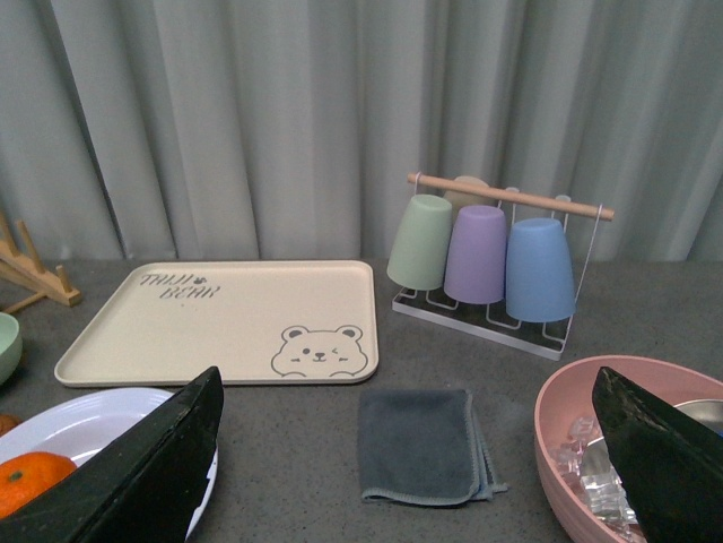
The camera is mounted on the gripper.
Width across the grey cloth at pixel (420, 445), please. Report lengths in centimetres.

That'd be about 12.3 centimetres.

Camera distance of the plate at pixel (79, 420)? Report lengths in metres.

0.434 metres or so.

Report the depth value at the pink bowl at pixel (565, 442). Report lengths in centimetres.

Estimated at 40.2 centimetres.

